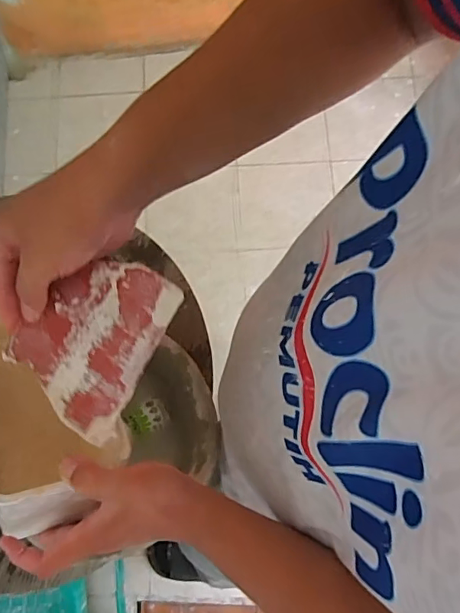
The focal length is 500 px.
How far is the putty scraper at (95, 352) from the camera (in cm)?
34.9
